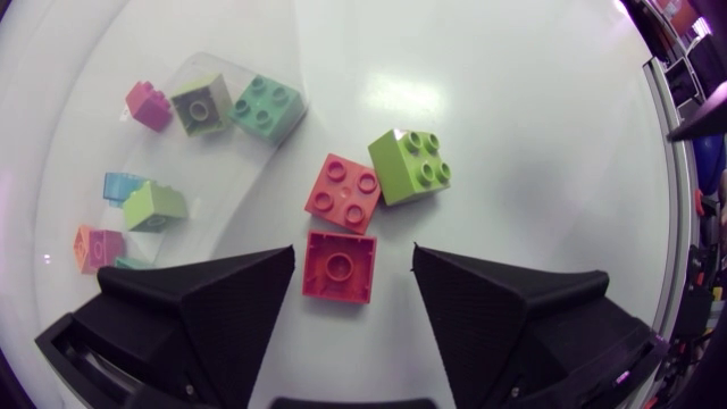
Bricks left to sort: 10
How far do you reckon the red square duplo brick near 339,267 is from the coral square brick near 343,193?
Roughly 1.4 in
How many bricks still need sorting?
There are 10 bricks left to sort.
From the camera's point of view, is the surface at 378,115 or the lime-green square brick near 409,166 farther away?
The surface at 378,115
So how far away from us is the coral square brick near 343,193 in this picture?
Roughly 4.9 in
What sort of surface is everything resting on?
A smooth, shiny white surface
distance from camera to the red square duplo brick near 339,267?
Roughly 4.7 in
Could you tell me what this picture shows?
A dark two-fingered gripper is positioned over a few toy building bricks on a smooth white surface, with more colourful bricks in a clear container beside them.
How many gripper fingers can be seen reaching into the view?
Two fingers
